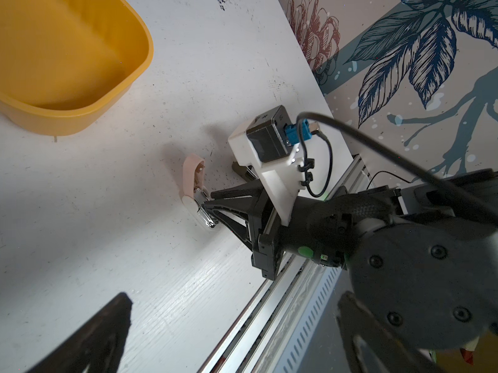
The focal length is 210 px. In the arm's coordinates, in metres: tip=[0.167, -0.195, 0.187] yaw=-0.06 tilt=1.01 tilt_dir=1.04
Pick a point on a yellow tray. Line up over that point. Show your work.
Yellow tray: at (49, 58)
Going straight down, the gripper lands at: (134, 286)
Gap right in the image ≈ -0.125 m
Gap up in the image ≈ 0.217 m
Image right, in the arm's axes = (cos(yaw), sin(yaw)) = (cos(-0.06), sin(-0.06)) = (0.998, -0.060)
Image up, in the arm's axes = (-sin(yaw), cos(yaw)) = (0.060, 0.998)
Move = gap right × image right + gap up × image up = -0.125 × (0.998, -0.060) + 0.217 × (0.060, 0.998) = (-0.112, 0.224) m
New position = tip + move = (0.167, -0.195) + (-0.112, 0.224) = (0.055, 0.029) m
Distance to move = √((-0.112)² + 0.224²) = 0.250 m
Lined up to begin with (within 0.02 m)? 0.250 ≥ 0.02, so no
